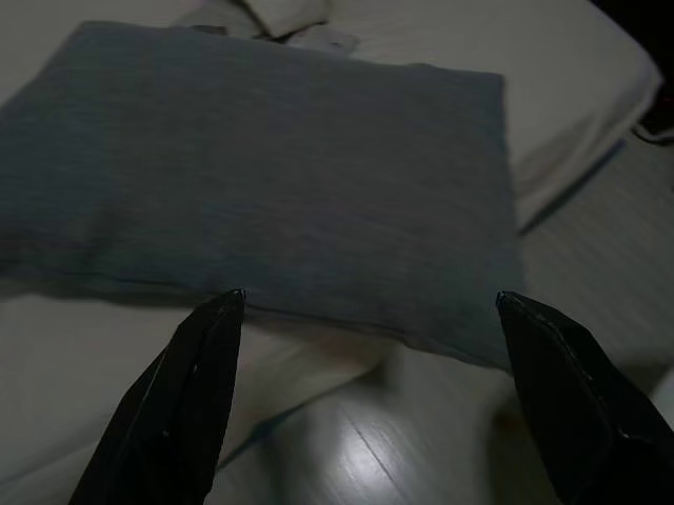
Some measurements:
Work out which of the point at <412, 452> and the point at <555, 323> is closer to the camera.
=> The point at <555, 323>.
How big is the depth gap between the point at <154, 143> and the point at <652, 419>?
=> 20.2 cm.
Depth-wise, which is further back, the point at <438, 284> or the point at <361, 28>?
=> The point at <361, 28>.
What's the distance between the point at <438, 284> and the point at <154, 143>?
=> 19.9 cm.
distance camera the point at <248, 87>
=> 30.9 cm.
